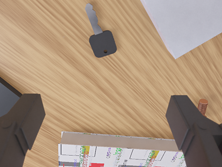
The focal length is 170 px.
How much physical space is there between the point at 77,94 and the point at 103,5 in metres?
0.10

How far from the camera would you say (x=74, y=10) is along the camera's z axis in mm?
151

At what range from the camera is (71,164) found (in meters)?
0.25

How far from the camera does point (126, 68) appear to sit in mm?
187

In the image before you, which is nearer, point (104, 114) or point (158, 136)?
point (104, 114)

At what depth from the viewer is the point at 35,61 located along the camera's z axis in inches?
6.99

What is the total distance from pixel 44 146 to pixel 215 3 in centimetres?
27.2

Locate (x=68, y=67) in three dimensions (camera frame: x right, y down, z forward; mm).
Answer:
(-47, -17, 184)

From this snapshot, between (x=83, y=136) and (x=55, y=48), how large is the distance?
13.0 cm

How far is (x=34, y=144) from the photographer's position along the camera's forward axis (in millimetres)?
253

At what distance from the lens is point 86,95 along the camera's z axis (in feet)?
0.67

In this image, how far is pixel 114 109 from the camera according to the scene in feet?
0.72

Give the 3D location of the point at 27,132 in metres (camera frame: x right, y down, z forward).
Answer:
(-0.046, 0.027, 0.092)

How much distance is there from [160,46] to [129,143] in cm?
14.2

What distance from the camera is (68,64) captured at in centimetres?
18.2

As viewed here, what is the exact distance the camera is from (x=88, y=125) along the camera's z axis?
235 millimetres

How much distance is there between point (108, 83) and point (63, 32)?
74mm

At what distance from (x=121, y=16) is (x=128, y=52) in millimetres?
37

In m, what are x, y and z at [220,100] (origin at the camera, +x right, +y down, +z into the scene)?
(0.141, 0.022, 0.218)
